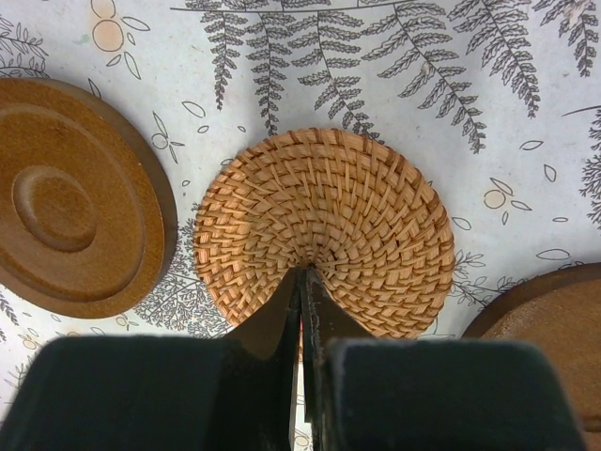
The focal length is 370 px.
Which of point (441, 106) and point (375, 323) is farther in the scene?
point (375, 323)

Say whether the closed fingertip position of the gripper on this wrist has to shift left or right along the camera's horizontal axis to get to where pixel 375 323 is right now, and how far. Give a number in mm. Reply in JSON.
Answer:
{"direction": "right", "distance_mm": 31}

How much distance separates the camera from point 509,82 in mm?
119

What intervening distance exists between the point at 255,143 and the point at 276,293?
0.062 metres

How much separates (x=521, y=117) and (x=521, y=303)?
0.067 meters

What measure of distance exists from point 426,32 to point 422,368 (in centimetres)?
11.8

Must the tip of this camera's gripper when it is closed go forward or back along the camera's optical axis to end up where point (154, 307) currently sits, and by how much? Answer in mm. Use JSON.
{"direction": "forward", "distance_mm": 33}

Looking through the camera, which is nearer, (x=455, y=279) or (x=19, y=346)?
(x=455, y=279)

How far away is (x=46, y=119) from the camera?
14.3 centimetres

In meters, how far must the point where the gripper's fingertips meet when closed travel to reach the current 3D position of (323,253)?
0.013

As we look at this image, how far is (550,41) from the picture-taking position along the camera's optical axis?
0.113 m

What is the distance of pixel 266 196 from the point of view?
0.143m

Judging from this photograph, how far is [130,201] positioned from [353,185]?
9.1 centimetres

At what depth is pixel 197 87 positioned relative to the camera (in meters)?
0.138

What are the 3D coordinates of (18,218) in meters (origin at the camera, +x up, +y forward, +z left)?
(0.005, 0.166, 0.130)

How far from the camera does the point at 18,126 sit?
0.479 ft

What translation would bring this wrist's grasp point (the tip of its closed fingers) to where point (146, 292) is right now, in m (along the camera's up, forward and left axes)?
(-0.010, 0.015, 0.070)

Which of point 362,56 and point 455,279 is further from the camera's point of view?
point 455,279

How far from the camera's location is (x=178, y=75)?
13.7 centimetres

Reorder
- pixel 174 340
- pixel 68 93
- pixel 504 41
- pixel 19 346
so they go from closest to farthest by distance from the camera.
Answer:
1. pixel 174 340
2. pixel 504 41
3. pixel 68 93
4. pixel 19 346

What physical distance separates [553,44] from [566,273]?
7.9 centimetres

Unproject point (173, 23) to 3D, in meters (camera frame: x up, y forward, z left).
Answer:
(0.074, 0.131, 0.047)

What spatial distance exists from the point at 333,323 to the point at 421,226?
2.56 inches

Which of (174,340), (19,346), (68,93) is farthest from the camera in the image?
(19,346)

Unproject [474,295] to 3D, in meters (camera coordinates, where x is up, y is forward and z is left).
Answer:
(-0.027, 0.148, -0.069)

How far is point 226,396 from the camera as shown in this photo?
31mm

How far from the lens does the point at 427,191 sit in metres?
0.131
